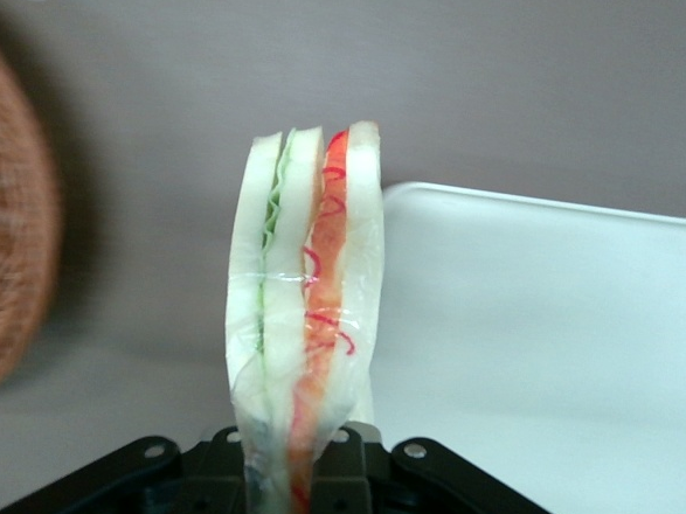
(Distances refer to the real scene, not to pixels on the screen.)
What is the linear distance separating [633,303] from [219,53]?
305 millimetres

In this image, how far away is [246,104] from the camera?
0.890 feet

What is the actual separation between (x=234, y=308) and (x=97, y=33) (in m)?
0.227

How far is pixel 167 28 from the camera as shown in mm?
261

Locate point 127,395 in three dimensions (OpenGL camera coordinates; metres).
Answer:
(-0.155, -0.100, -0.322)

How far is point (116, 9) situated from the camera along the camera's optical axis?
258 millimetres

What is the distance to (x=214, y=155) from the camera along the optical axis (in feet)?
0.915

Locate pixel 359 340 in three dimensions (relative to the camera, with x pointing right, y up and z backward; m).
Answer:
(0.004, -0.023, -0.125)

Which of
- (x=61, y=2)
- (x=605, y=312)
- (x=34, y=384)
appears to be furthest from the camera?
(x=34, y=384)

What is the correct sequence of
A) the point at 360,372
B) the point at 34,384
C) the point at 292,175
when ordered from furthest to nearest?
1. the point at 34,384
2. the point at 292,175
3. the point at 360,372

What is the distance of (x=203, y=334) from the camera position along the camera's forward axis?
0.309 metres

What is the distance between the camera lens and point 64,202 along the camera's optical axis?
28.6 cm

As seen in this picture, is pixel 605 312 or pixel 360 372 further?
pixel 605 312

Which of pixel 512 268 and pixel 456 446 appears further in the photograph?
pixel 456 446

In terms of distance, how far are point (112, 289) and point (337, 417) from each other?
9.45 inches

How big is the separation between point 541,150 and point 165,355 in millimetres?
281

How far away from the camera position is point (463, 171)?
0.280 metres

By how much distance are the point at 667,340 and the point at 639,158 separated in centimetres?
12.4

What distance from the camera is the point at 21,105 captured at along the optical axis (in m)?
0.221

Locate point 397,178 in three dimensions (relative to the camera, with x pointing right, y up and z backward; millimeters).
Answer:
(34, 49, -281)

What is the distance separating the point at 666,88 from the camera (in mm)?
266

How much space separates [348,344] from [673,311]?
27.7cm

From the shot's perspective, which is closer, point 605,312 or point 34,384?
point 605,312
